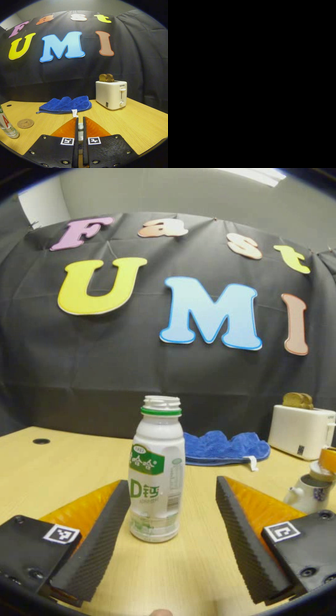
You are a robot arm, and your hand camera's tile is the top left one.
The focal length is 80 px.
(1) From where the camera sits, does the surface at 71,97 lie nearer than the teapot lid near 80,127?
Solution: No
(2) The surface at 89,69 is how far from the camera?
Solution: The surface at 89,69 has a depth from the camera of 606mm.
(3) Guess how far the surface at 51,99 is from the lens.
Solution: The depth of the surface at 51,99 is 563mm.
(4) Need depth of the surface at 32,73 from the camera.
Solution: The depth of the surface at 32,73 is 513mm.
